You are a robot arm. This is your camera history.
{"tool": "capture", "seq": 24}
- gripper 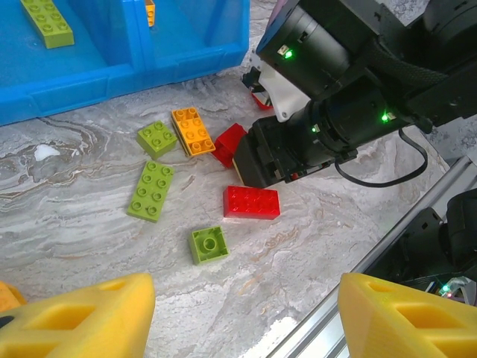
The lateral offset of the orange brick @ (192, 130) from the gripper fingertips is 0.063 m to the left.
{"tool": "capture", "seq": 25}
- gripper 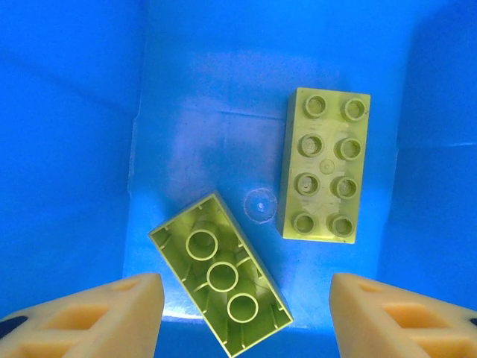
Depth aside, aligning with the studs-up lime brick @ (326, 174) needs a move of 0.033 m to the right and 0.022 m up.
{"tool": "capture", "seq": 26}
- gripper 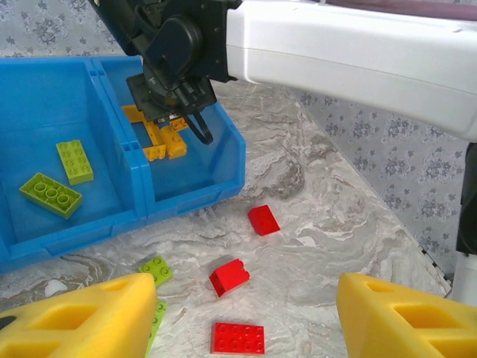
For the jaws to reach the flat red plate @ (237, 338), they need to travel 0.009 m to the left, 0.251 m down and 0.164 m forward.
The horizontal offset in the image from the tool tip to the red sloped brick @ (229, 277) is 0.020 m to the left.
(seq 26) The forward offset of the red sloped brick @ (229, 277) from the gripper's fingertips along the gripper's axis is 0.218 m.
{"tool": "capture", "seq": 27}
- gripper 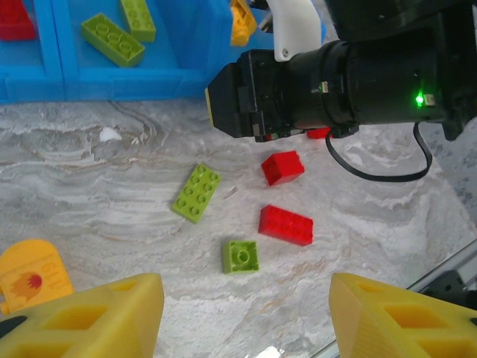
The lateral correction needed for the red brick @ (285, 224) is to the right.
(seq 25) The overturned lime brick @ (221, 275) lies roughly 0.033 m from the fingertips.
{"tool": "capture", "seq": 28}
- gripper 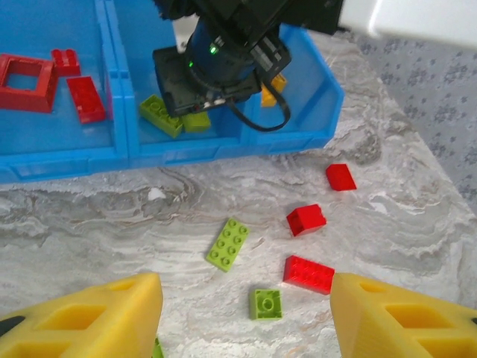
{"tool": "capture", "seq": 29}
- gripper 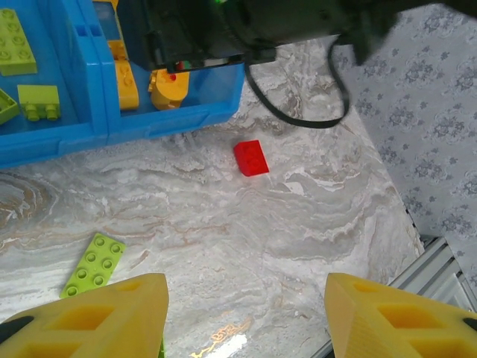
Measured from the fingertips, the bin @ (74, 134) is 0.237 m away.
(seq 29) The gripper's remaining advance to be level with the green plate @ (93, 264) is 0.143 m.
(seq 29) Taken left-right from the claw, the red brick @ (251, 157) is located 0.008 m to the right.
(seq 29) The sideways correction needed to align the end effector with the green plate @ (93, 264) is 0.144 m to the left.
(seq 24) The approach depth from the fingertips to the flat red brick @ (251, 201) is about 0.222 m.
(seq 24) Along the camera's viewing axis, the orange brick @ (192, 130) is 0.348 m out.
